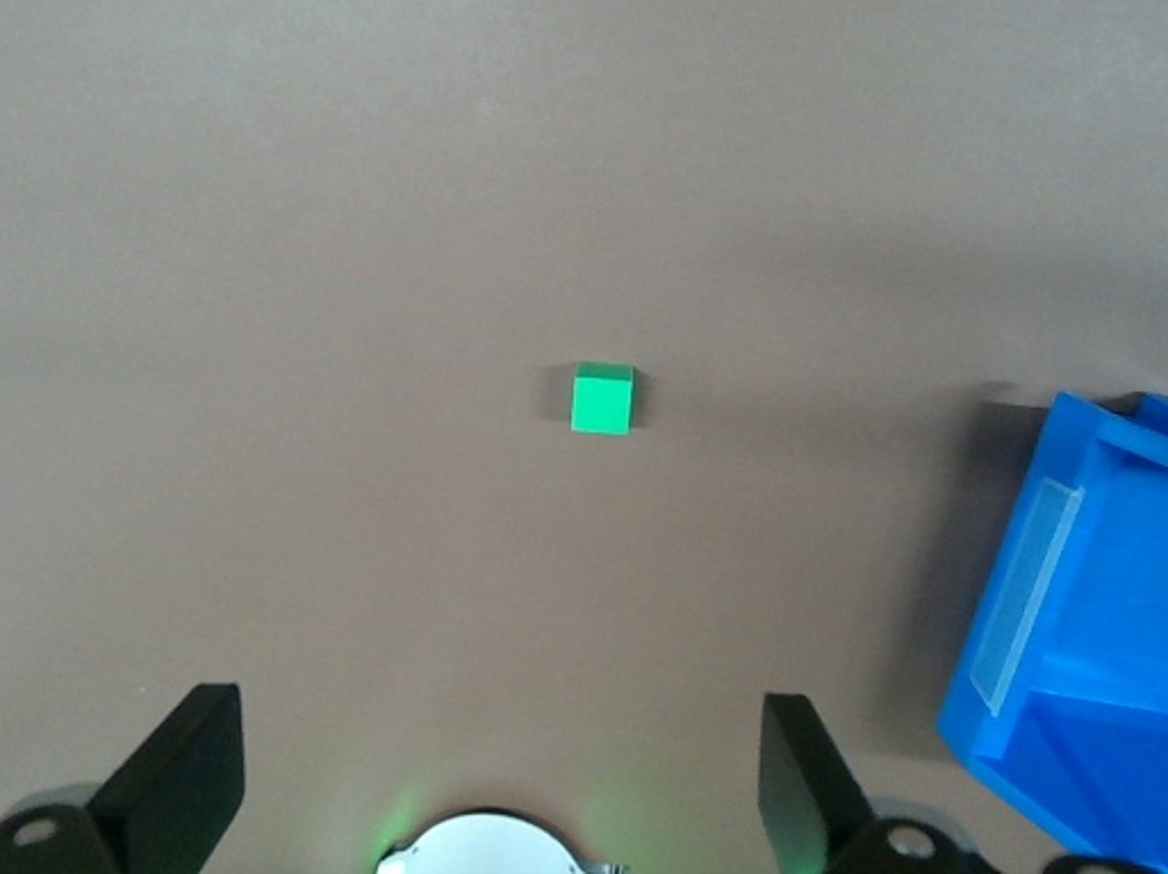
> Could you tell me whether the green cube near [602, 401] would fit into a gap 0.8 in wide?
nope
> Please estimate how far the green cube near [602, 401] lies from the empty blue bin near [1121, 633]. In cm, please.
38.2 cm
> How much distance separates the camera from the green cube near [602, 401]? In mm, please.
542 mm
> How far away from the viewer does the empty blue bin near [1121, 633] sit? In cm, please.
58.2 cm
